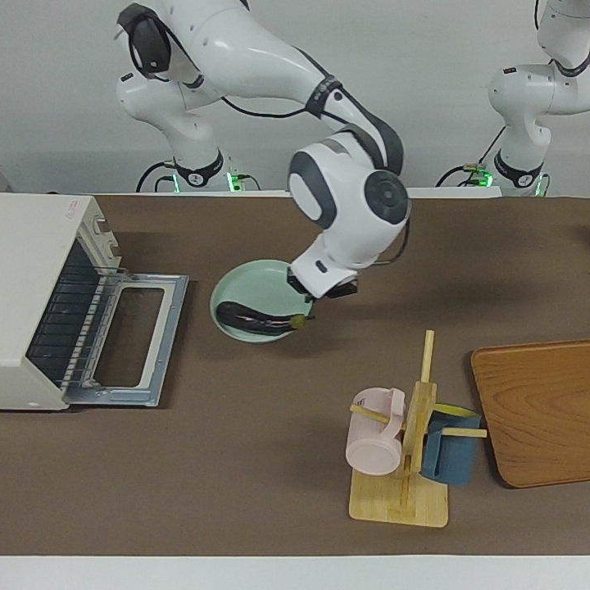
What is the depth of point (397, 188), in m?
0.641
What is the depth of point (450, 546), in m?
0.788
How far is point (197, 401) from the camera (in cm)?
92.9
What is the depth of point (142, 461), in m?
0.863
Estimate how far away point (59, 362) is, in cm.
93.5
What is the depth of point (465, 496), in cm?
83.9
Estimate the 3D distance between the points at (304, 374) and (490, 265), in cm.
48.4
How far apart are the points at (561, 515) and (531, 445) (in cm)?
11.7
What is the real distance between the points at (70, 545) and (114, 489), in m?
0.095
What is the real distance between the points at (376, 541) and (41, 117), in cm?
175.9
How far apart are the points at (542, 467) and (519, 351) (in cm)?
22.4
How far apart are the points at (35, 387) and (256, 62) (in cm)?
61.2
